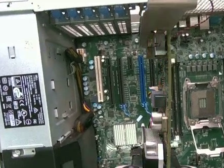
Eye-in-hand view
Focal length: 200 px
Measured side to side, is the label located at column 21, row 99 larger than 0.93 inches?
yes
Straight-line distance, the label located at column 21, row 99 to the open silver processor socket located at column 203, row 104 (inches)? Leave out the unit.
12.1
